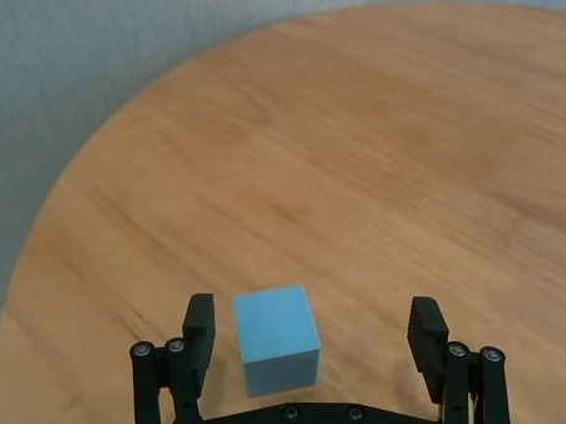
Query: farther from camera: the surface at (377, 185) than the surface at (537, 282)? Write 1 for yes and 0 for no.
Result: 1
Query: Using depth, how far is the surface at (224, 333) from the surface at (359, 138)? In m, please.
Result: 0.165 m
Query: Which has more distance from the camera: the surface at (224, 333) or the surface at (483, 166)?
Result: the surface at (483, 166)
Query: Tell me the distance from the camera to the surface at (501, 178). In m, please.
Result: 0.299 m
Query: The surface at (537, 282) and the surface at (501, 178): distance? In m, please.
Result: 0.077 m
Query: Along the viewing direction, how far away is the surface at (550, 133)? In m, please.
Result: 0.330 m
